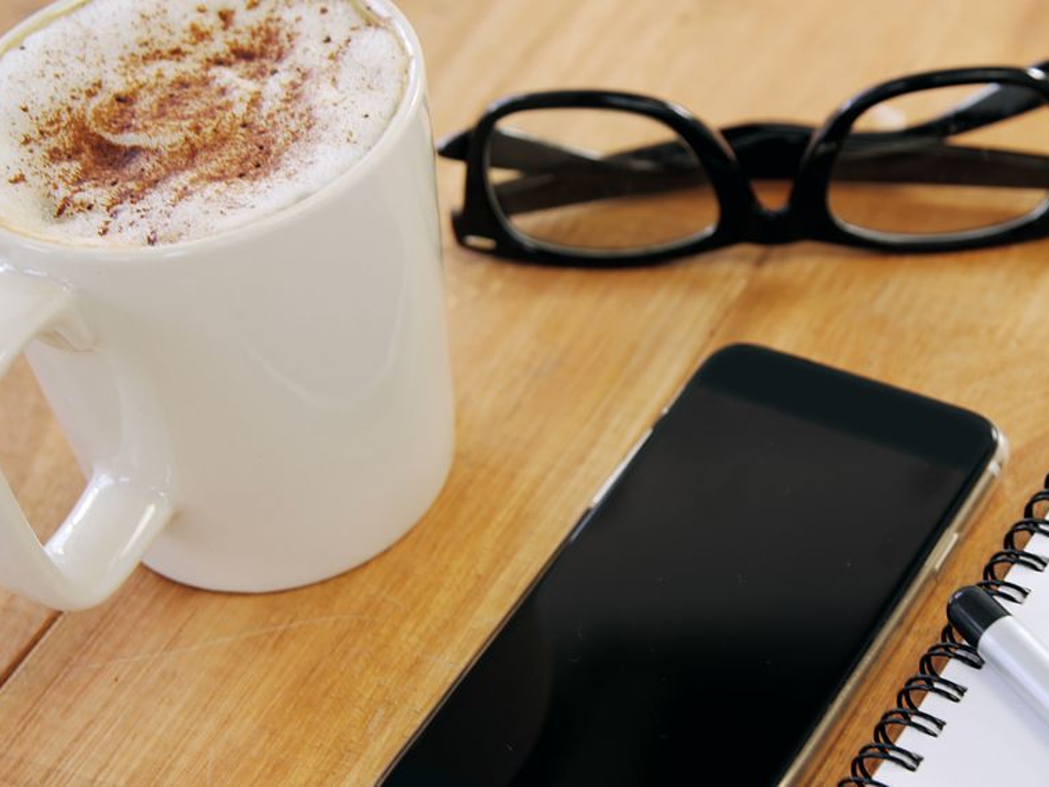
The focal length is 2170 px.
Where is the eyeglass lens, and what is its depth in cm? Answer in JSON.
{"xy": [599, 181], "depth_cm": 48.5}
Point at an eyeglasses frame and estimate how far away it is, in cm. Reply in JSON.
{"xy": [741, 192], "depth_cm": 46.4}
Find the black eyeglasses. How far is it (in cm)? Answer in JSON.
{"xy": [834, 171], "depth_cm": 48.0}
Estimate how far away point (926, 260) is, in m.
0.47
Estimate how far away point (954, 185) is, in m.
0.48
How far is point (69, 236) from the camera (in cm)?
35.9
